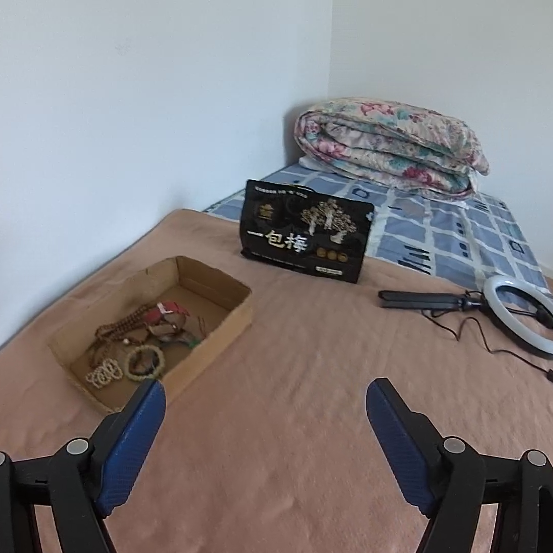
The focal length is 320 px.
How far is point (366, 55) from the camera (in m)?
1.132
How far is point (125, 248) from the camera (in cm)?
63.6
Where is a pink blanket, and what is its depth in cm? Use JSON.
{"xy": [265, 506], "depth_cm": 26.6}
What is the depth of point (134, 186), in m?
0.599
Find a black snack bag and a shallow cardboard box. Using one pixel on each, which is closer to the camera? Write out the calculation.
Black snack bag: pixel (293, 226), depth ≈ 54.7 cm
Shallow cardboard box: pixel (214, 298), depth ≈ 49.4 cm
Compare the depths: 49.4 < 54.7
Answer: shallow cardboard box
